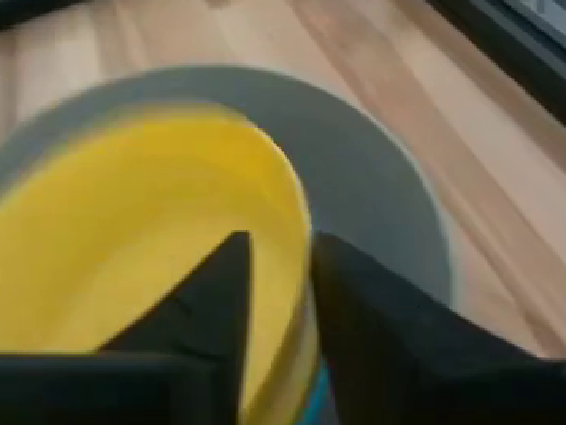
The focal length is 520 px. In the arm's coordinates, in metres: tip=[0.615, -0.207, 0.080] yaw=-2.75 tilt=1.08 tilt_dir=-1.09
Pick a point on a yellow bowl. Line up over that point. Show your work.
Yellow bowl: pixel (103, 229)
Where the gripper would land: (295, 267)
Gap right in the picture ≈ -0.055 m
Gap up in the picture ≈ 0.025 m
Picture right, in the arm's axes = (cos(yaw), sin(yaw)) = (cos(-2.75), sin(-2.75)) = (-0.924, -0.382)
Picture up, in the arm's axes = (-sin(yaw), cos(yaw)) = (0.382, -0.924)
Move = gap right · picture right + gap up · picture up = -0.055 · (-0.924, -0.382) + 0.025 · (0.382, -0.924) = (0.060, -0.002) m
New position = tip + move = (0.615, -0.207) + (0.060, -0.002) = (0.675, -0.209) m
Length of the move = √(0.060² + (-0.002)²) = 0.060 m
Lined up to begin with (within 0.02 m)? 0.060 ≥ 0.02, so no
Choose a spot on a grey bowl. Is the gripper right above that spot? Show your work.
Grey bowl: pixel (374, 208)
Where the gripper would land: (295, 267)
Gap right in the picture ≈ 0.023 m
Gap up in the picture ≈ 0.036 m
Picture right, in the arm's axes = (cos(yaw), sin(yaw)) = (cos(-2.75), sin(-2.75)) = (-0.924, -0.382)
Picture up, in the arm's axes = (-sin(yaw), cos(yaw)) = (0.382, -0.924)
Move = gap right · picture right + gap up · picture up = 0.023 · (-0.924, -0.382) + 0.036 · (0.382, -0.924) = (-0.008, -0.042) m
New position = tip + move = (0.615, -0.207) + (-0.008, -0.042) = (0.607, -0.249) m
Length of the move = √((-0.008)² + (-0.042)²) = 0.043 m
Lined up (within 0.02 m)? 0.043 ≥ 0.02, so no
